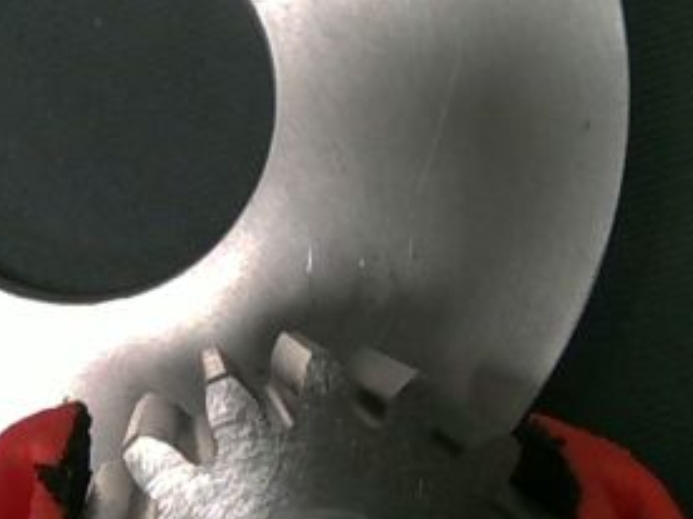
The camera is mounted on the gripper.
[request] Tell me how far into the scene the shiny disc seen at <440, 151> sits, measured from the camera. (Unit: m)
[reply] around 0.122 m
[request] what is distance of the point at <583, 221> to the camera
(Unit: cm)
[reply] around 12.5 cm
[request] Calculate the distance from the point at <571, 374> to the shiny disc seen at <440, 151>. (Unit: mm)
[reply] around 34 mm
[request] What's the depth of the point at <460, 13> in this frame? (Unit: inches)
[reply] around 4.8 in
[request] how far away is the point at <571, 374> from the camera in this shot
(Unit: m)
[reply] around 0.132 m
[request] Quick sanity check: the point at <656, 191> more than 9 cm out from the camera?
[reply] yes
